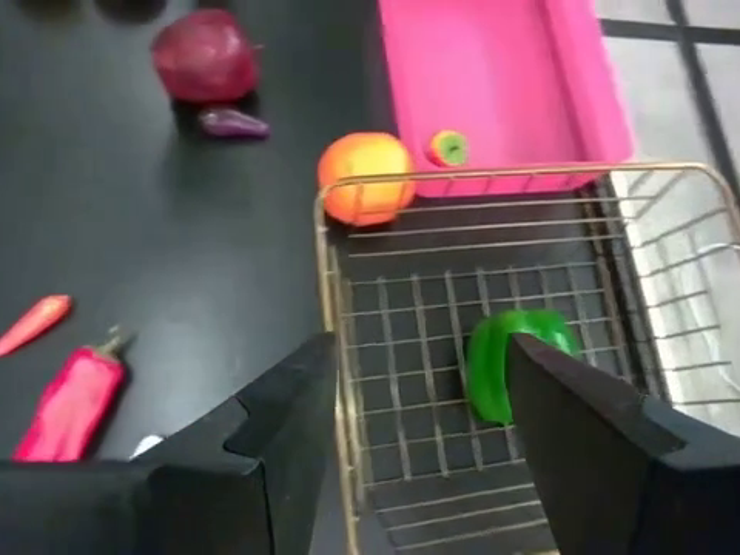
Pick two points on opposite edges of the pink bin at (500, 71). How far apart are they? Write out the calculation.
Physical size ≈ 19.3 cm
Edge pixels: (392, 86), (613, 79)
Size in the image = √((613 - 392)² + (86 - 79)²) = 221 px
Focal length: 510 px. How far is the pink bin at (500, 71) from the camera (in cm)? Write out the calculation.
Depth = focal length × physical size / size in the image = 510 × 19.3 / 221 = 44.5 cm
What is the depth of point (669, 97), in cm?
161.2
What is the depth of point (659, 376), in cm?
41.2
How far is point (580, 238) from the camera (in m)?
0.454
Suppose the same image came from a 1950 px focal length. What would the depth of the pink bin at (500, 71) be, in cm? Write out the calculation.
Depth = focal length × physical size / size in the image = 1950 × 19.3 / 221 = 170.3 cm
